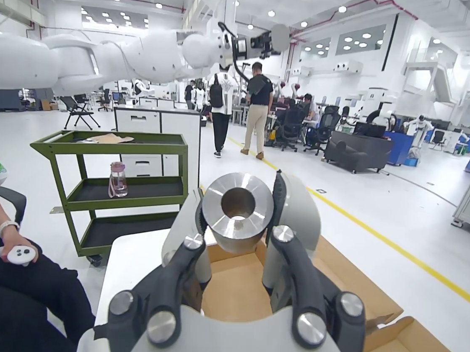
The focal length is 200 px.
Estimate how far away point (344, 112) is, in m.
3.35
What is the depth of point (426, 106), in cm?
425.3
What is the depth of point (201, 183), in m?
2.33
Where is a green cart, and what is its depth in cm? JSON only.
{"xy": [89, 197], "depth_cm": 113.2}
